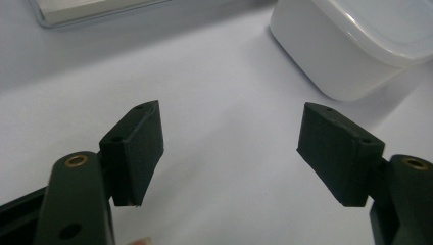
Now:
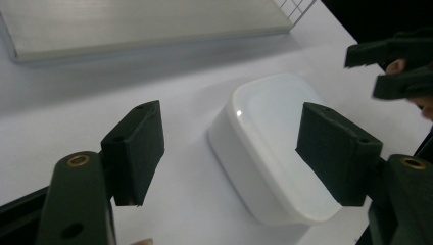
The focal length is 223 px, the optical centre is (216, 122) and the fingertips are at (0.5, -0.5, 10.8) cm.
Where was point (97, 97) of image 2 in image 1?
[130, 54]
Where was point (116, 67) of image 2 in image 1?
[146, 22]
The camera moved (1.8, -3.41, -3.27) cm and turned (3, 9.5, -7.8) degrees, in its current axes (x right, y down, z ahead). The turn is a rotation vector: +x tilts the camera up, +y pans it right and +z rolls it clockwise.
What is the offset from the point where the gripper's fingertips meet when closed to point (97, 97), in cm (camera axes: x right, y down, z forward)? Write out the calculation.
Match in image 1: (130, 54)
Lens distortion: small
Without the rotation = (130, 54) rotated by (-3, -9.5, 7.8) degrees = (96, 48)
Parallax in y = 48 - 97 = -49 px
Pixels from centre = 48 - 122 = -74 px
Depth = (focal length × move down - pixels from centre × move ahead) / parallax = (223 × (-3.41) - (-74) × (-3.27)) / (-49) = (-760.43 - 241.98) / (-49) = -1002.41 / (-49) = 20.5 cm
Right of the camera = (x - centre x) × depth / focal length = (97 - 216) × 20.5 / 223 = -10.9 cm
Down from the camera = (y - centre y) × depth / focal length = (97 - 122) × 20.5 / 223 = -2.3 cm
Offset = (right, down, depth) - fingertips = (-10.9, -2.3, 20.5) - (0.5, -0.5, 10.8) = (-11.4, -1.8, 9.7) cm
Is that point where the fingertips would close? no
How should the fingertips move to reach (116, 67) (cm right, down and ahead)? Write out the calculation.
Match in image 1: (146, 22)
Lens distortion: small
Without the rotation = (146, 22) rotated by (-3, -9.5, 7.8) degrees = (120, 19)
Parallax in y = 19 - 67 = -48 px
Pixels from centre = 19 - 122 = -103 px
Depth = (focal length × move down - pixels from centre × move ahead) / parallax = (223 × (-3.41) - (-103) × (-3.27)) / (-48) = (-760.43 - 336.81) / (-48) = -1097.24 / (-48) = 22.9 cm
Right of the camera = (x - centre x) × depth / focal length = (116 - 216) × 22.9 / 223 = -10.3 cm
Down from the camera = (y - centre y) × depth / focal length = (67 - 122) × 22.9 / 223 = -5.6 cm
Offset = (right, down, depth) - fingertips = (-10.3, -5.6, 22.9) - (0.5, -0.5, 10.8) = (-10.8, -5.1, 12.1) cm
Is that point where the fingertips would close? no
